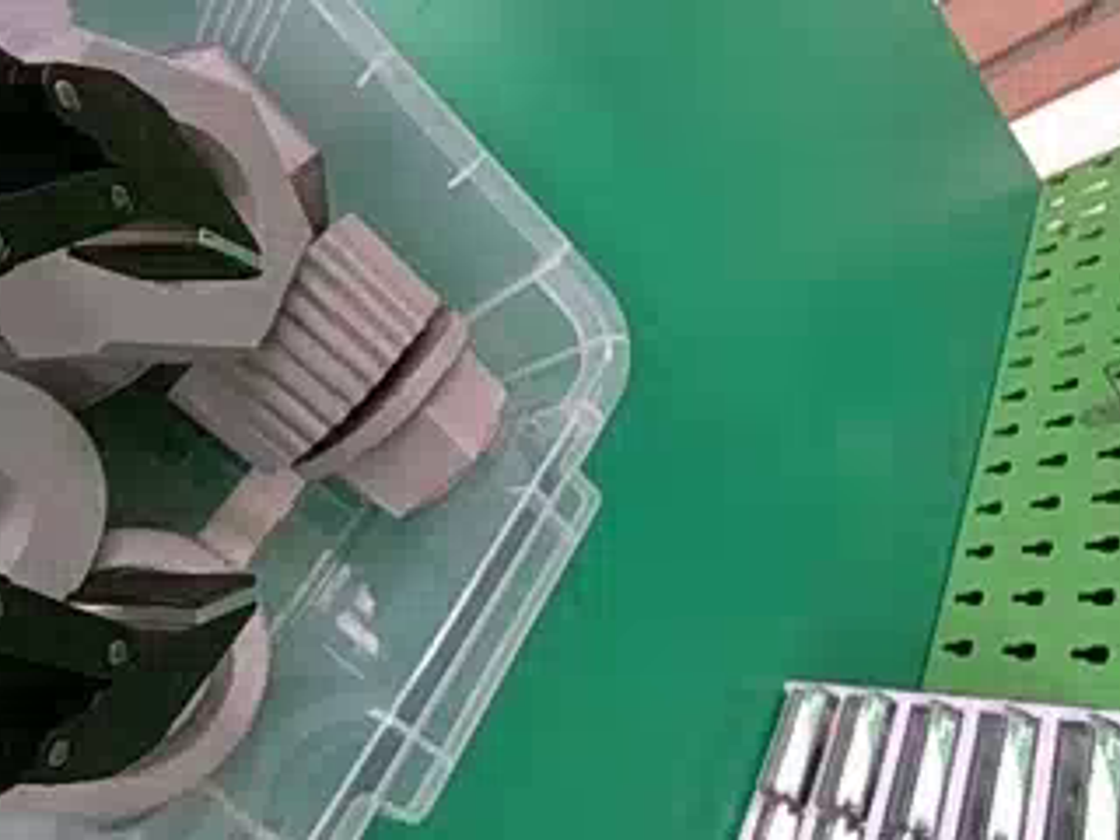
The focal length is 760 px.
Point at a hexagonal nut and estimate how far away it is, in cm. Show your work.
Position in the image: (411, 467)
Endpoints: (376, 500), (496, 383)
Size in the image = √((496 - 376)² + (500 - 383)²) = 168 px
Real size ≈ 7.2 cm
Depth = focal length × real size / size in the image = 760 × 7.2 / 168 = 32.6 cm
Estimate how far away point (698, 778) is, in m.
0.479
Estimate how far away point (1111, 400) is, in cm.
69.6
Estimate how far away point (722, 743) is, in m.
0.496
